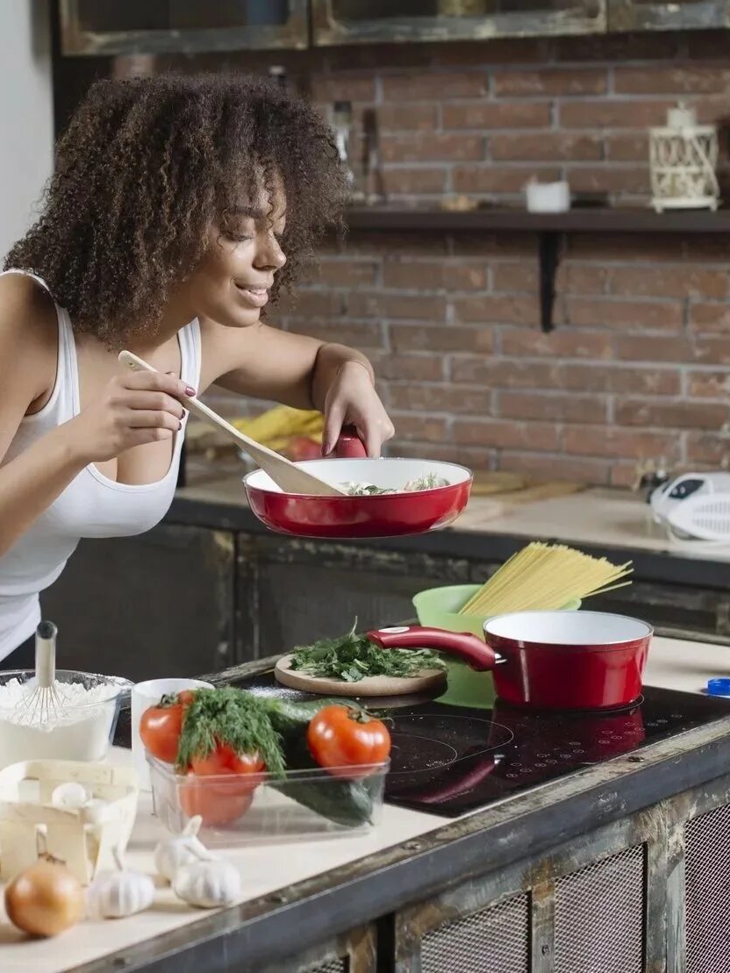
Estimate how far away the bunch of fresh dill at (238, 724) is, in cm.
201.2
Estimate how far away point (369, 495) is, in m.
2.502
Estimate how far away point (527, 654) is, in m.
2.449
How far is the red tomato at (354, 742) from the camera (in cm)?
203.7
